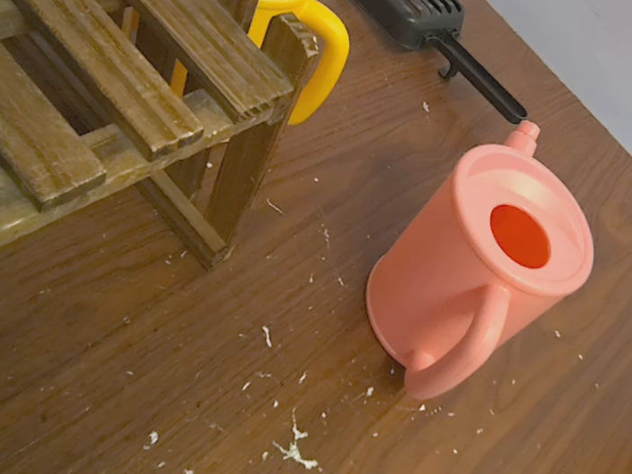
- length of the pink can seen at (490, 254) (centimeters): 15.0
- camera-to-pink can seen at (490, 254) distance (centimeters): 31.8
